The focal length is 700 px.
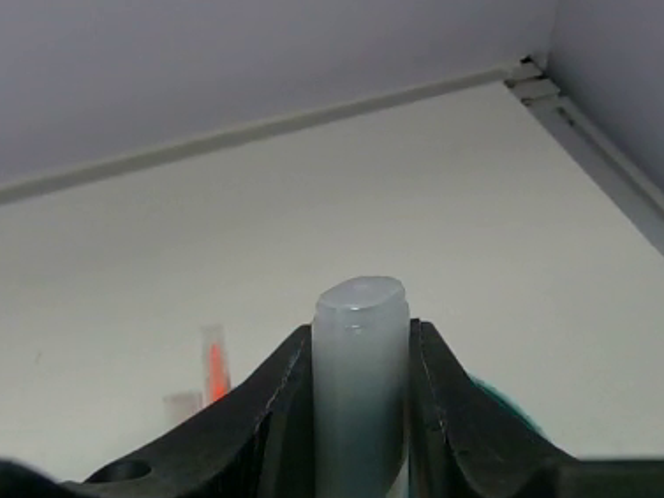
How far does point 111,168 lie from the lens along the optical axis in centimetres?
54.0

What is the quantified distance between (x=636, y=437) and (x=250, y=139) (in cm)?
35.3

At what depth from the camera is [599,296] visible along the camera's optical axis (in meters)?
0.41

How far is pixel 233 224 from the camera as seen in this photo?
479 mm

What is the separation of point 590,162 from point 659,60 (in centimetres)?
8.7

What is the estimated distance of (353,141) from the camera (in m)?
0.53

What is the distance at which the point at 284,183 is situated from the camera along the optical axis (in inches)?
19.90

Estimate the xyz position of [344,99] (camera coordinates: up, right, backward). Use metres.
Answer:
(0.127, 0.011, -0.592)

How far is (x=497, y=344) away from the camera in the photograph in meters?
0.39

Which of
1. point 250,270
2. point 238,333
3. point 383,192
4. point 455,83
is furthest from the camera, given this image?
point 455,83

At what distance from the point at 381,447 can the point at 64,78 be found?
45.6 centimetres

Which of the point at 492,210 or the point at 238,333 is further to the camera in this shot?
the point at 492,210

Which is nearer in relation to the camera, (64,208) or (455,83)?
(64,208)

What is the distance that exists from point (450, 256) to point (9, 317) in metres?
0.27

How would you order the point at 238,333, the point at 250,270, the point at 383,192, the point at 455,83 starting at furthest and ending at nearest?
the point at 455,83, the point at 383,192, the point at 250,270, the point at 238,333

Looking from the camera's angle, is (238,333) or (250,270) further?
(250,270)

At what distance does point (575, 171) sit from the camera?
49.2 cm

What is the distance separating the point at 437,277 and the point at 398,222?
0.181 feet

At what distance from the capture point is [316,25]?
53.9 centimetres

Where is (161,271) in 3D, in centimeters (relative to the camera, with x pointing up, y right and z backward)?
(-1.5, -10.8, -45.3)

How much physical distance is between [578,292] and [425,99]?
0.772ft

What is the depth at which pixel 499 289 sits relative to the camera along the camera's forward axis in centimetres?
42.2

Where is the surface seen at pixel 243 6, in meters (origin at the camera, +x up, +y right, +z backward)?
(0.176, -0.063, -0.510)
